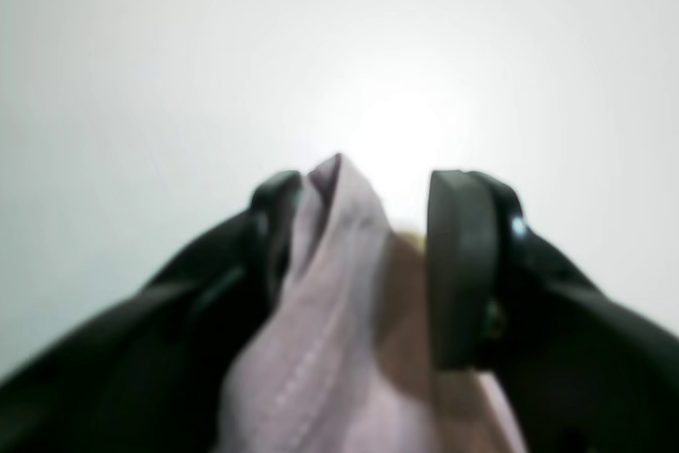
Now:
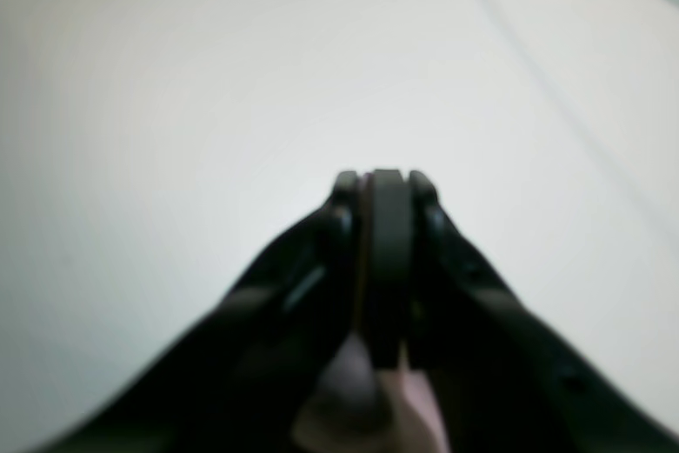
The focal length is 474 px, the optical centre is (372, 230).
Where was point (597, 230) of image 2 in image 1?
out of view
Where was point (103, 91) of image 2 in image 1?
out of view
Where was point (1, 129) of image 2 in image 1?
out of view
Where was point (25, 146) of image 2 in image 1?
out of view
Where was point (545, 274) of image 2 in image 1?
out of view
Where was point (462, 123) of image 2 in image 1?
out of view
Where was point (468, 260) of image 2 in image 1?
on the gripper
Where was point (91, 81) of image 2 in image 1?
out of view
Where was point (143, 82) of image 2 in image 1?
out of view
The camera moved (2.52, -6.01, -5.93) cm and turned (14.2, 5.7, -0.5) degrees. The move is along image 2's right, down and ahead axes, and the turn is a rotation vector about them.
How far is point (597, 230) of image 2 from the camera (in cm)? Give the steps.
Same point in image 1: out of view, so can't triangulate
Estimated depth: about 28.2 cm
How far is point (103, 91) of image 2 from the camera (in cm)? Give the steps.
Same point in image 1: out of view, so can't triangulate
Estimated depth: about 24.4 cm
